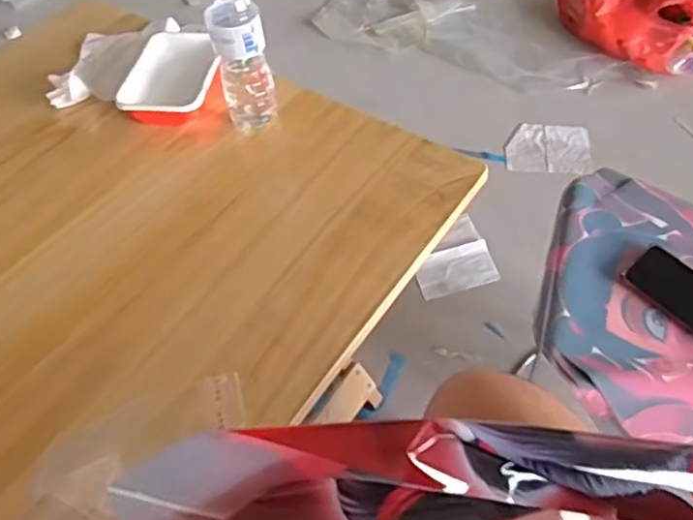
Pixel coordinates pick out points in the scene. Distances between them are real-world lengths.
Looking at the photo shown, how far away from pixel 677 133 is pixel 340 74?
0.91 m

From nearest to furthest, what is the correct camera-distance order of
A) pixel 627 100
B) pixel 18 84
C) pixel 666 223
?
pixel 666 223
pixel 18 84
pixel 627 100

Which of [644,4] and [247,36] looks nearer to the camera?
[247,36]

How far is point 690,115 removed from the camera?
148.4 centimetres

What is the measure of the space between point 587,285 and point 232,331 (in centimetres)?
43.6

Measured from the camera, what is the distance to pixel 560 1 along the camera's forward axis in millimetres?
1830

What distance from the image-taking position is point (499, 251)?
4.670ft

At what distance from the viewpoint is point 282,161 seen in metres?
0.89

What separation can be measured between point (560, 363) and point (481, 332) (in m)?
0.56

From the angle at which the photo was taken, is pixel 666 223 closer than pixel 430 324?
Yes

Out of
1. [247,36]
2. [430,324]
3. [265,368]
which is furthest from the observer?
[430,324]

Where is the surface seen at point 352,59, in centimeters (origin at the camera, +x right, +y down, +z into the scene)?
(1.8, -57.1, 185.7)

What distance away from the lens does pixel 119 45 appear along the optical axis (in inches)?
39.80

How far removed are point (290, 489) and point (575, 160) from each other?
1.37 m

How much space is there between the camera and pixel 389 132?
2.917ft

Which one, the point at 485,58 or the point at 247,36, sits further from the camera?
the point at 485,58

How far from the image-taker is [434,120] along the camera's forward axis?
1618 millimetres

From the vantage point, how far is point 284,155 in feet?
2.92

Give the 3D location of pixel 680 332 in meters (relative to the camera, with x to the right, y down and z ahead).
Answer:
(0.406, 0.088, 0.791)

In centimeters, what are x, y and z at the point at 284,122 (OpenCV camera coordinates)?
(-8.5, -19.1, 92.1)

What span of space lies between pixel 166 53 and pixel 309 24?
3.263 ft

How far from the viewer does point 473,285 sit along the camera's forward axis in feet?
4.46

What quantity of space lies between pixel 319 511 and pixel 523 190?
1.29 metres
